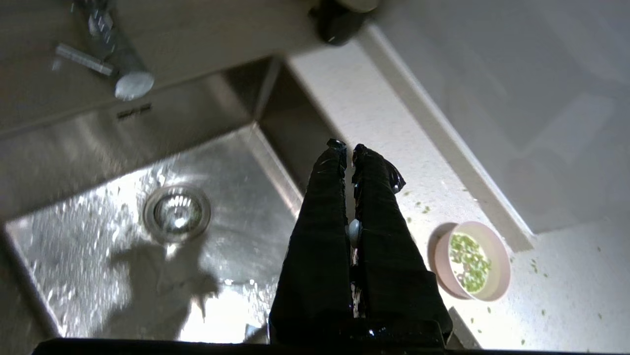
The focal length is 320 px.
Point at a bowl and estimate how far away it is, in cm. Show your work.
Position in the image: (475, 230)
Edges: (472, 221), (472, 299)
Apparent span = 299 − 221 = 78 px
Physical span ≈ 12.1 cm
Depth = focal length × physical span / apparent span = 320 × 12.1 / 78 = 49.6 cm
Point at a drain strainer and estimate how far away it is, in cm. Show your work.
Position in the image: (178, 205)
Edges: (176, 186), (176, 242)
Apparent span = 242 − 186 = 56 px
Physical span ≈ 10.9 cm
Depth = focal length × physical span / apparent span = 320 × 10.9 / 56 = 62.3 cm
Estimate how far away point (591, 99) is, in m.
0.40
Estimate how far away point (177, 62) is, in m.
0.48
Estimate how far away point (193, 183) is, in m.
0.64
